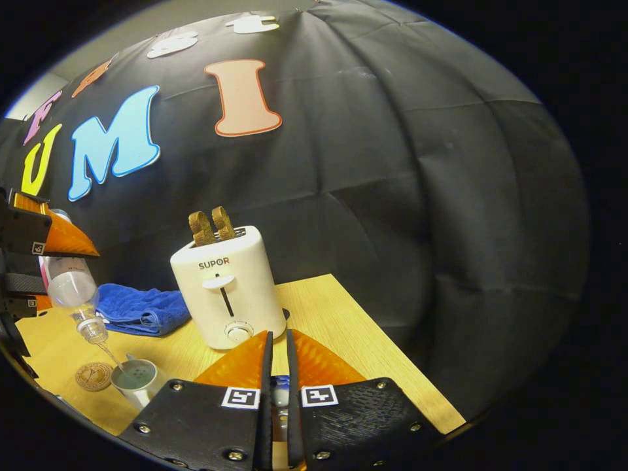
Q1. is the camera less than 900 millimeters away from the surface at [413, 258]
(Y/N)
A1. Y.

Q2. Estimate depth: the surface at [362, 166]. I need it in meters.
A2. Roughly 0.429 meters from the viewpoint.

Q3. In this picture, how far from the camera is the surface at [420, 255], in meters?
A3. The surface at [420, 255] sits about 0.395 meters away.

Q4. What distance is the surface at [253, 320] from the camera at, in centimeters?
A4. I'd say 23.1 centimeters.

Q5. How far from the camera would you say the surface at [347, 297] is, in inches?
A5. Estimated at 14.0 inches.

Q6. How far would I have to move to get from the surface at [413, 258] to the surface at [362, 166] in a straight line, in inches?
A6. roughly 9.7 inches

